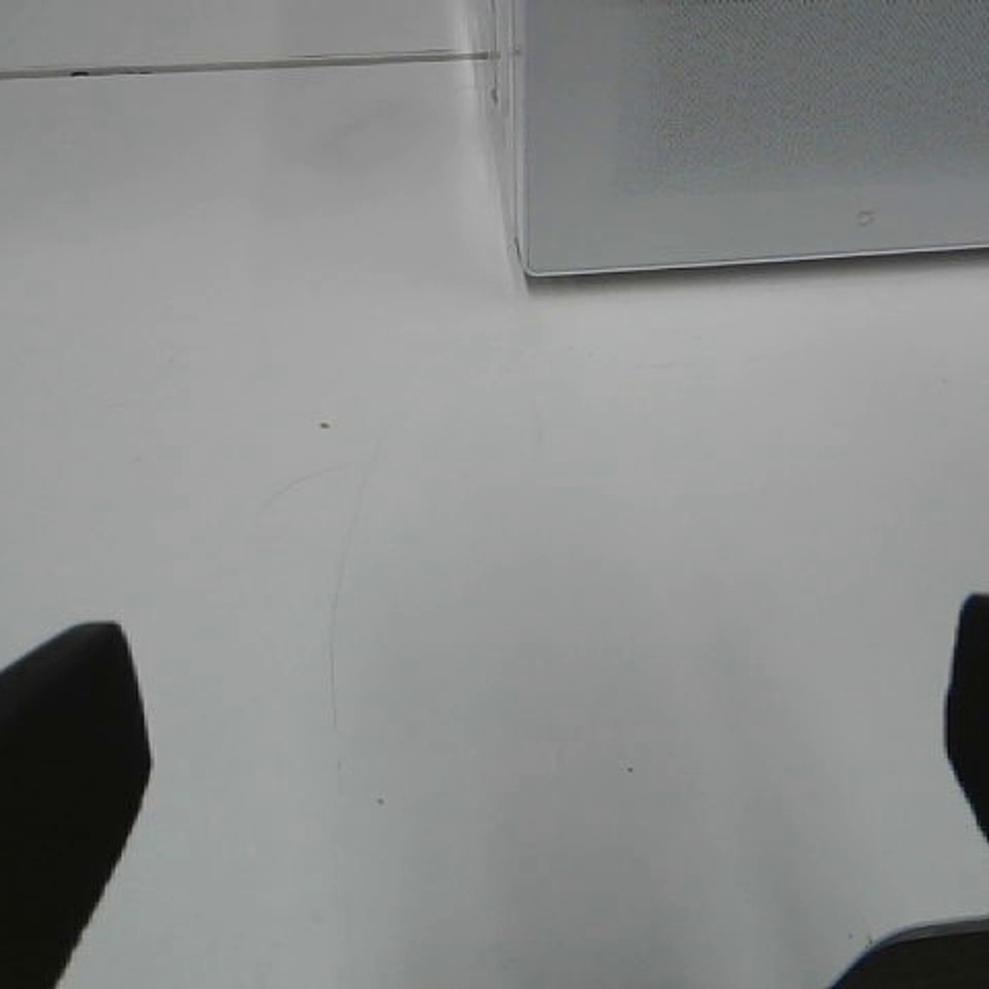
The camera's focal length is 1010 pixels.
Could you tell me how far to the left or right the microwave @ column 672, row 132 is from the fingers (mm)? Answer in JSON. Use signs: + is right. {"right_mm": 62}
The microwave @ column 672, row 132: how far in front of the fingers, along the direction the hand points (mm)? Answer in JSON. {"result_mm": 384}
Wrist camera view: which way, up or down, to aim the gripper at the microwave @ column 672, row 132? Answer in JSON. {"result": "up"}
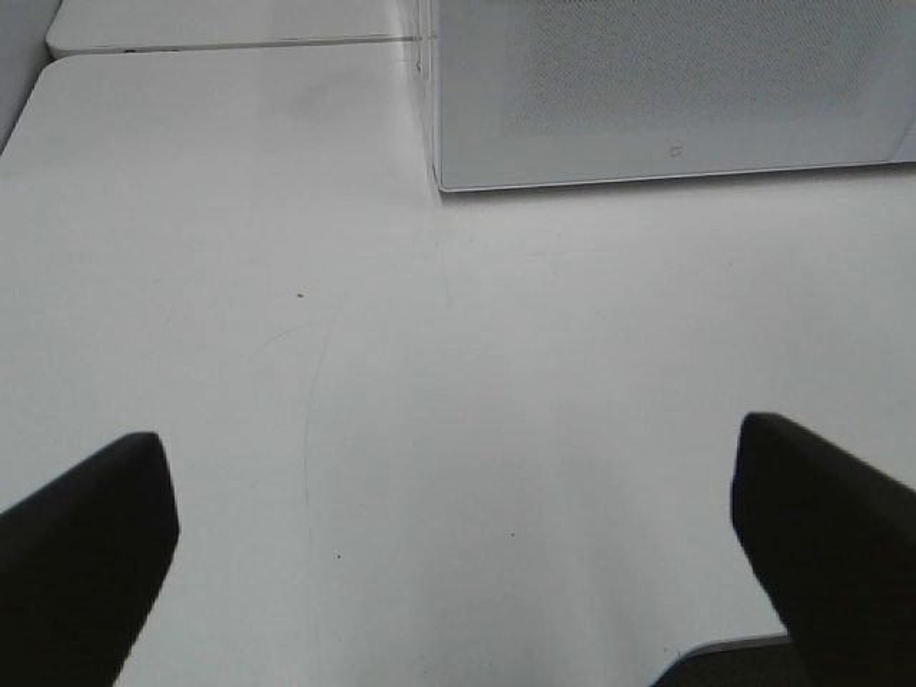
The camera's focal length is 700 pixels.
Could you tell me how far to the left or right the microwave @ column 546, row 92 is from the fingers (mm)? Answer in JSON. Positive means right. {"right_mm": 65}
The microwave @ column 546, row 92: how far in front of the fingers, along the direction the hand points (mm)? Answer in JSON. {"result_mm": 385}
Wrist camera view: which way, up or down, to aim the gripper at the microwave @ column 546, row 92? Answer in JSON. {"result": "up"}
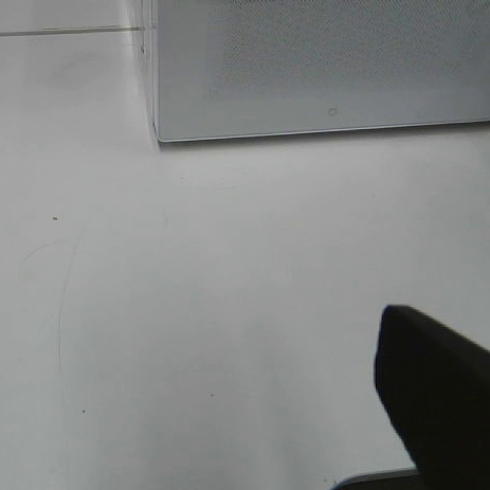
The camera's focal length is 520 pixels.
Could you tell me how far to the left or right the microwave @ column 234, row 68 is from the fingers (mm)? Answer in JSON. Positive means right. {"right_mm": 62}
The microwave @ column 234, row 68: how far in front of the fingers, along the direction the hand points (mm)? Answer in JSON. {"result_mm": 385}
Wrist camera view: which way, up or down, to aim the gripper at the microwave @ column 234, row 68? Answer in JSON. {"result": "up"}
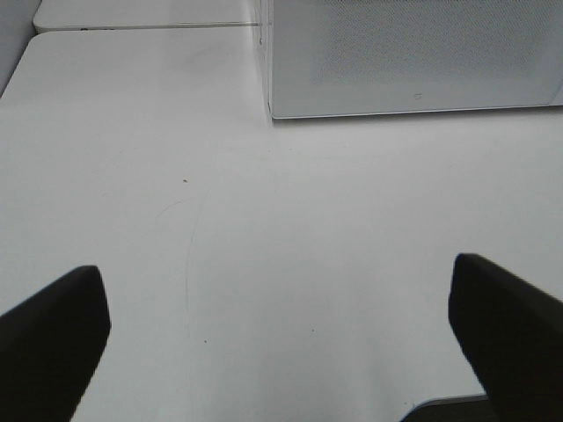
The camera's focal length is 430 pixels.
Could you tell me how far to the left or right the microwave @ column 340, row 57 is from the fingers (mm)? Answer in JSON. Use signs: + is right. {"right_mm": 71}
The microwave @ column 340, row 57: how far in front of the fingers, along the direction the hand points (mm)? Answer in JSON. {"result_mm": 385}
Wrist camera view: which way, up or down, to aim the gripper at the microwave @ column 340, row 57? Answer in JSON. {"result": "up"}
